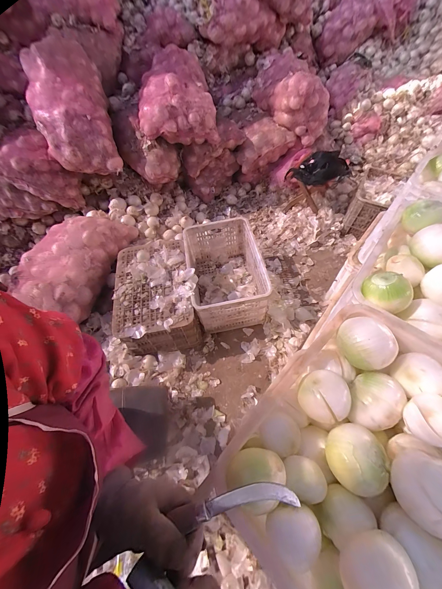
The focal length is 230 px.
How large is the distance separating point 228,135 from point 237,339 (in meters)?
1.310

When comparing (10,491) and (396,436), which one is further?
(396,436)

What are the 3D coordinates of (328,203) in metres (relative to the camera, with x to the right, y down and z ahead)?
(0.749, -0.634, 1.613)

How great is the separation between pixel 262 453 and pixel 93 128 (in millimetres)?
1465

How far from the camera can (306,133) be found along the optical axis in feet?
5.186

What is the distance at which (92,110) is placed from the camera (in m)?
1.109

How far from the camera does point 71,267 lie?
3.637ft

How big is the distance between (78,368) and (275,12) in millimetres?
2745

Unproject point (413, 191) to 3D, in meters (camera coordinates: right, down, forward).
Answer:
(0.464, -0.249, 0.562)

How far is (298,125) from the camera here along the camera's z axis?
1.558m

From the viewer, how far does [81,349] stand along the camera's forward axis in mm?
302

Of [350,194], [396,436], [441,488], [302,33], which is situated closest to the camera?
[441,488]

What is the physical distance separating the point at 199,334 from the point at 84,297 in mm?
580

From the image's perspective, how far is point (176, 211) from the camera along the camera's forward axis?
5.030ft

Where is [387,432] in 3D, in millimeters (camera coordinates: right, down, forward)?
(236, 196, 329)

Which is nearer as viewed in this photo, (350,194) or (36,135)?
(36,135)

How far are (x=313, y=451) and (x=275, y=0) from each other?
2739 millimetres

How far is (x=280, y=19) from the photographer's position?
1.785 m

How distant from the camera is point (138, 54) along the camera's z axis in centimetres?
130.8

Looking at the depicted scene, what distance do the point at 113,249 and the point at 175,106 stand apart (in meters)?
0.857

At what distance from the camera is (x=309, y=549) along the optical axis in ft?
0.833

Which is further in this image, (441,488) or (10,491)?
(441,488)

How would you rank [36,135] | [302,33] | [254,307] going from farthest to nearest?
1. [302,33]
2. [36,135]
3. [254,307]
